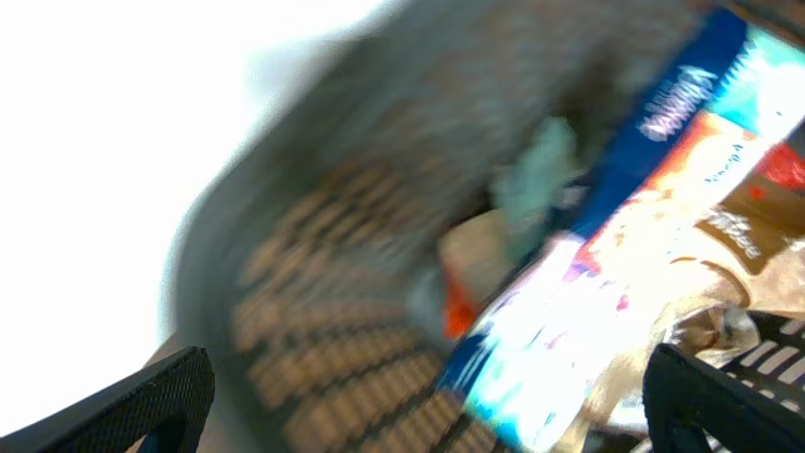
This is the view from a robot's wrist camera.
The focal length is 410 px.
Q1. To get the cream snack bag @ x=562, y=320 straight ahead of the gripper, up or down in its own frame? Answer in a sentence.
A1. In the gripper's own frame, the vertical direction toward the cream snack bag @ x=562, y=320 is down.

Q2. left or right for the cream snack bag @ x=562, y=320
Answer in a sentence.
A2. To bring the tool in line with the cream snack bag @ x=562, y=320, nudge it right.

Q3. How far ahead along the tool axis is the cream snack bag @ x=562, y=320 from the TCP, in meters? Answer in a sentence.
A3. The axial distance from the jaws to the cream snack bag @ x=562, y=320 is 0.120 meters.

